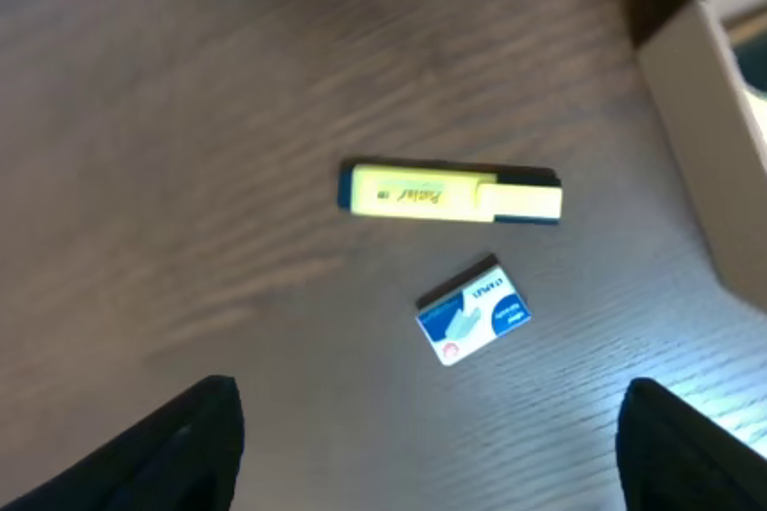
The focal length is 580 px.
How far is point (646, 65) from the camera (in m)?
0.293
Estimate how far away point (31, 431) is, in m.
0.355
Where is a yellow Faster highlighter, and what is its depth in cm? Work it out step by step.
Position in the image: (390, 192)
Endpoints: (338, 188), (559, 202)
Span in pixels = √((559 − 338)² + (202 − 188)²) = 221 px
Real span ≈ 11.5 cm
Distance from the camera = focal length × real span / span in pixels = 580 × 11.5 / 221 = 30.2 cm
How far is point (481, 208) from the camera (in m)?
0.297
